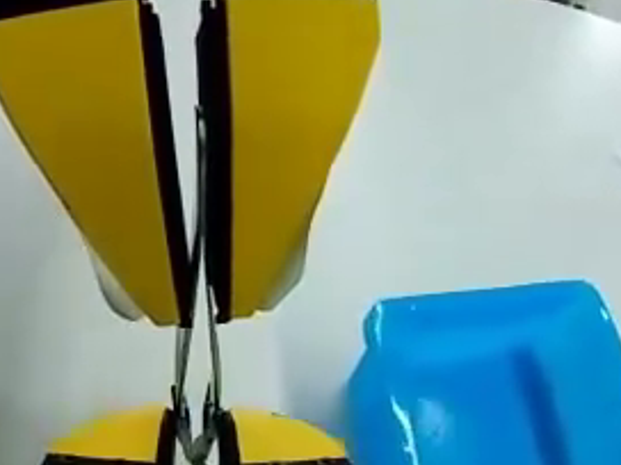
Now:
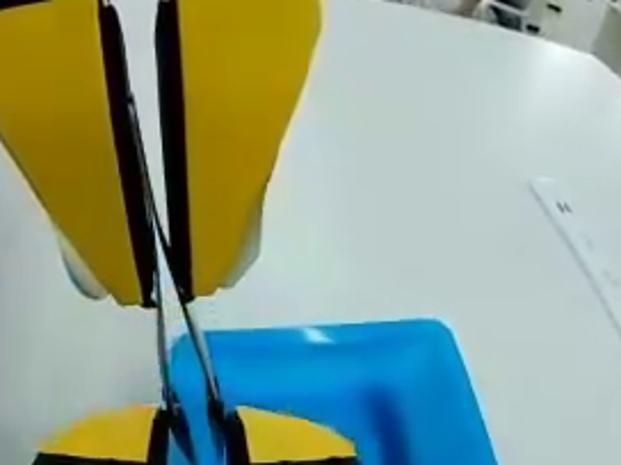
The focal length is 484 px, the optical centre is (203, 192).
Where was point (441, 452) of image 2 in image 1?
[589, 411]
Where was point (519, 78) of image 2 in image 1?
[591, 56]
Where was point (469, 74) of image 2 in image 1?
[546, 51]
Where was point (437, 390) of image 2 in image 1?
[584, 351]
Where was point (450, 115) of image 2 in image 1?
[539, 90]
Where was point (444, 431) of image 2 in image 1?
[592, 390]
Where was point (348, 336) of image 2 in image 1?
[515, 298]
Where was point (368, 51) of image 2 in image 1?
[453, 27]
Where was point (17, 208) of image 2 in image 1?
hidden
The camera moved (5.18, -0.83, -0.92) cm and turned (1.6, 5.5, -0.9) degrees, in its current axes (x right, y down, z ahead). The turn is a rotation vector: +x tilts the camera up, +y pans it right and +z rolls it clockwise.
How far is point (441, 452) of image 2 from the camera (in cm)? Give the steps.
Same point in image 1: (589, 411)
Lens distortion: too large to triangulate
Depth by eye ≈ 16.6 cm
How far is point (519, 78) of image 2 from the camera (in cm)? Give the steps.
Same point in image 1: (591, 56)
Lens distortion: too large to triangulate
Depth by eye ≈ 54.8 cm
